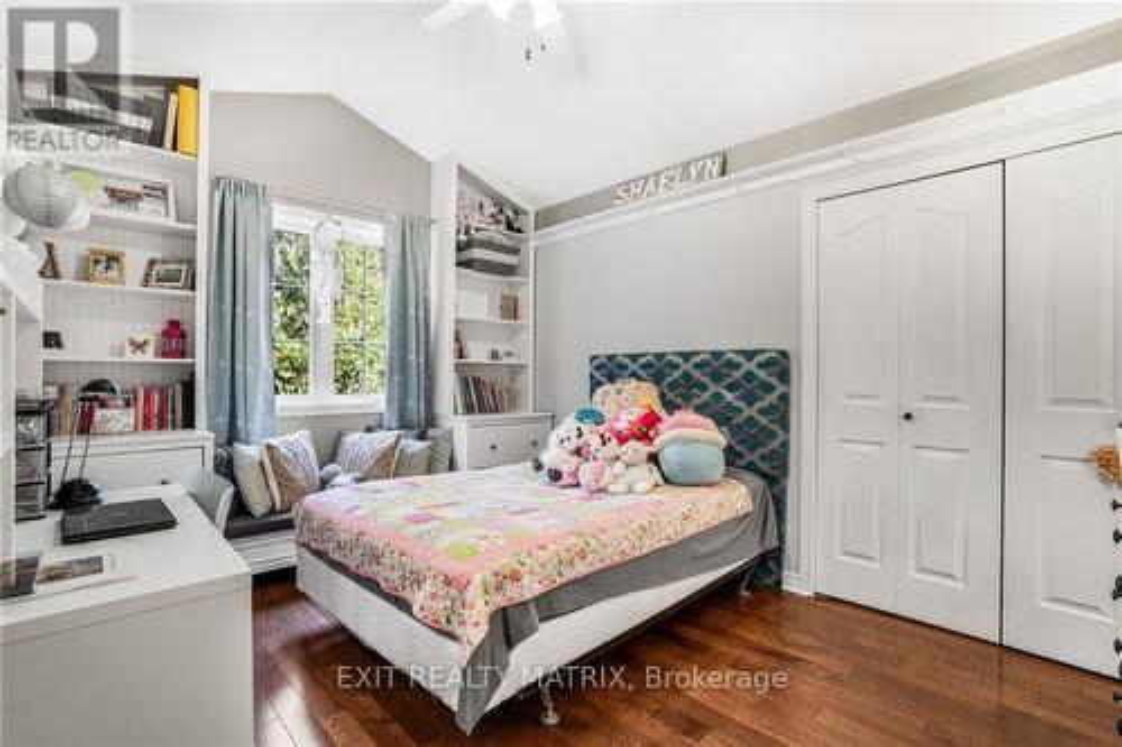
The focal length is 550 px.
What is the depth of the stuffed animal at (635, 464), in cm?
259.8
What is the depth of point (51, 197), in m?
1.70
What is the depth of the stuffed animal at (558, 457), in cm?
278.7
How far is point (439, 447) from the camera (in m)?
3.67
